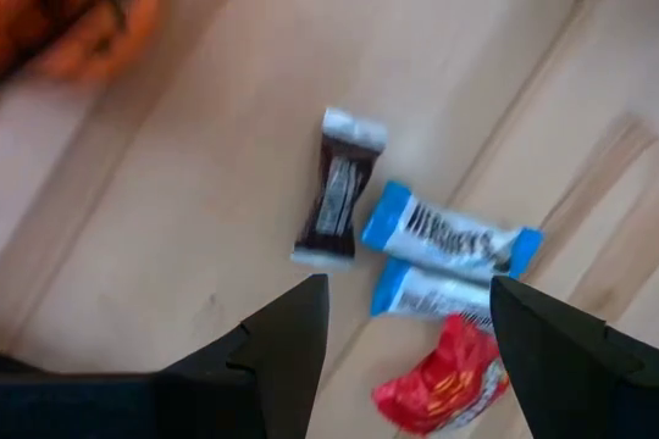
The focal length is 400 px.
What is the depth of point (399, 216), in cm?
18.7
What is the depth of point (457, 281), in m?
0.20
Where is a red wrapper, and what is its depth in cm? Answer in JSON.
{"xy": [436, 398], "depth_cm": 20.6}
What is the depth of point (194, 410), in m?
0.04
